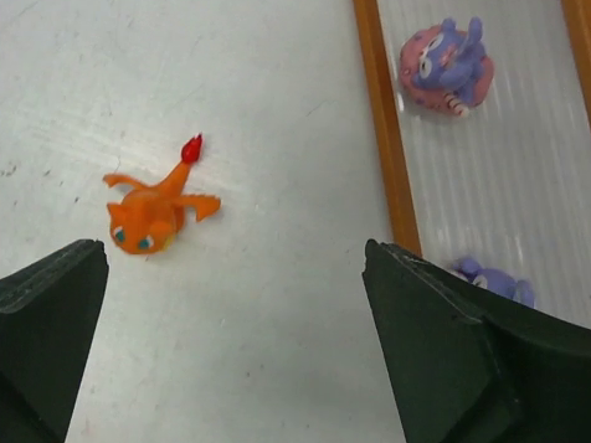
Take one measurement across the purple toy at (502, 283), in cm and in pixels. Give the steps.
Physical size ≈ 5.3 cm
Edge pixels: (454, 263), (534, 297)
Apparent size = √((534 - 454)² + (297 - 263)²) = 87 px
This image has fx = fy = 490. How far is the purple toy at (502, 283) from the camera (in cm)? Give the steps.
Distance = focal length × physical size / apparent size = 490 × 5.3 / 87 = 29.9 cm
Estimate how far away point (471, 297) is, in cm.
9.6
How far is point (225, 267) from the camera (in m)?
0.329
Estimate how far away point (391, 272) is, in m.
0.126
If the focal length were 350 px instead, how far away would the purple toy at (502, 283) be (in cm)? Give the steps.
Distance = focal length × physical size / apparent size = 350 × 5.3 / 87 = 21.3 cm
